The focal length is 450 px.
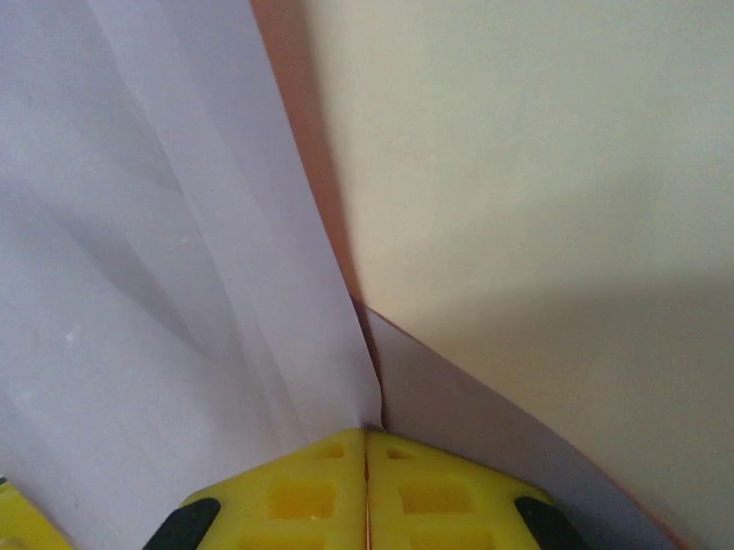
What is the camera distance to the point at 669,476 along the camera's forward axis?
0.054 meters

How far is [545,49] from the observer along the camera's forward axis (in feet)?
0.125

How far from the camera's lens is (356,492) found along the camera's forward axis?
2.56 inches

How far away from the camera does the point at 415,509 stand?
7.1 centimetres

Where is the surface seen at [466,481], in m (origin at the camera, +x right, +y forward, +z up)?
(0.015, 0.069, -0.031)

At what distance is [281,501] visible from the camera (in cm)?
6.9

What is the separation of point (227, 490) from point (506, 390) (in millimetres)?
43

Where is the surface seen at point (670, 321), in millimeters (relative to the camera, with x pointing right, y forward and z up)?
(30, 44, -4)

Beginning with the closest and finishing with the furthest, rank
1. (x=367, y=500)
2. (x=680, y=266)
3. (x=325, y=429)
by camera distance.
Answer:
(x=680, y=266) → (x=367, y=500) → (x=325, y=429)

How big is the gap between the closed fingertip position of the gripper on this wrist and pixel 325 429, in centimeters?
1.1

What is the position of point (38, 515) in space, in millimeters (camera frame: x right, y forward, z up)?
(-129, 176, -93)

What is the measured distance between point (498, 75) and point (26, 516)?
22.7 centimetres

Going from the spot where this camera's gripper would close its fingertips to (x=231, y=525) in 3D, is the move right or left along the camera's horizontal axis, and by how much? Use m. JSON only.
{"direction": "left", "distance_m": 0.018}

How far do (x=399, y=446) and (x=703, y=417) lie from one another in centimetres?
4.7

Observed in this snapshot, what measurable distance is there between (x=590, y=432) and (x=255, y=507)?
0.151 feet

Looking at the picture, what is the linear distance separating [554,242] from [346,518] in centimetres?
4.3

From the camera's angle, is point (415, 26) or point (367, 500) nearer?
point (415, 26)

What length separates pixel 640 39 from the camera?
0.035 meters

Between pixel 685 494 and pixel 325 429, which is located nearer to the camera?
pixel 685 494

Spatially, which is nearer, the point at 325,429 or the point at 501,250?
the point at 501,250

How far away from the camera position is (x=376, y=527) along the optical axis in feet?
0.187

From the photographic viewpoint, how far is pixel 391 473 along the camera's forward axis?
7.0 cm

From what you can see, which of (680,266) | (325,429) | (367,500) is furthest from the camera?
(325,429)

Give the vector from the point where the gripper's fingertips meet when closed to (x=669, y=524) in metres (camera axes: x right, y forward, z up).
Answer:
(0.039, -0.035, 0.004)

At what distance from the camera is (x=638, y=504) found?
0.194 feet
